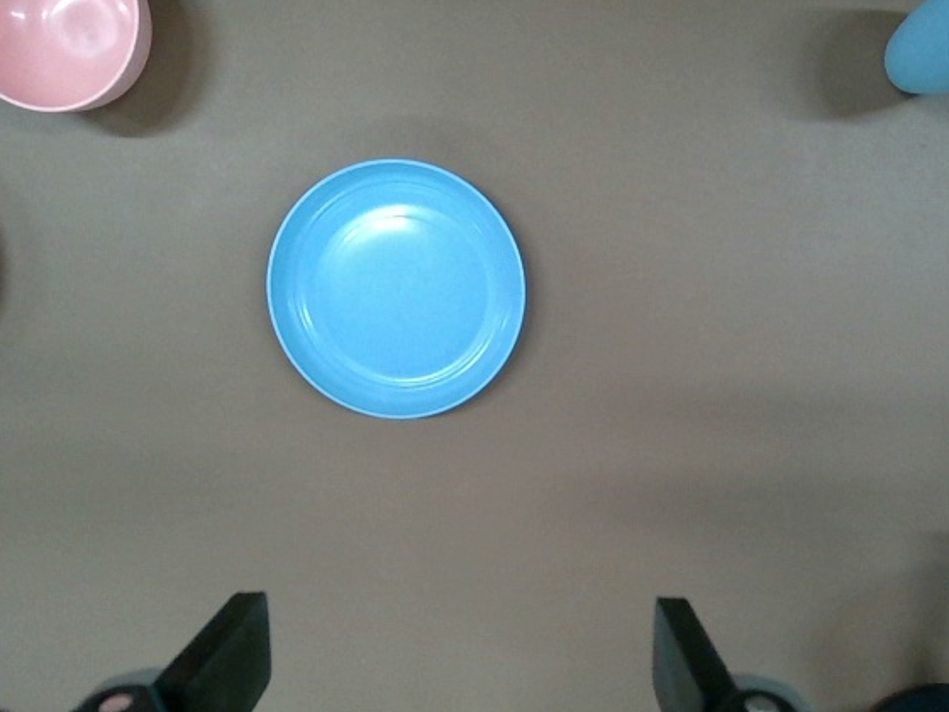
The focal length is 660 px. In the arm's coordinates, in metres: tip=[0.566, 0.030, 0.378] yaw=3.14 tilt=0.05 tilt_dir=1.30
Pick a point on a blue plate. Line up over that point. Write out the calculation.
Blue plate: pixel (395, 282)
Where the gripper would land: (499, 370)
Offset right in the image ≈ -0.081 m
Offset up in the image ≈ 0.073 m
Image right, in the arm's axes = (cos(yaw), sin(yaw)) = (cos(3.14), sin(3.14)) = (-1.000, 0.002)
Image up, in the arm's axes = (-sin(yaw), cos(yaw)) = (-0.002, -1.000)
Move = offset right · image right + offset up · image up = -0.081 · (-1.000, 0.002) + 0.073 · (-0.002, -1.000) = (0.081, -0.073) m
Goal = tip + move = (0.566, 0.030) + (0.081, -0.073) = (0.647, -0.043) m
Distance to move = √(0.081² + (-0.073)²) = 0.109 m
Lined up before the move (within 0.02 m)? 0.109 ≥ 0.02, so no
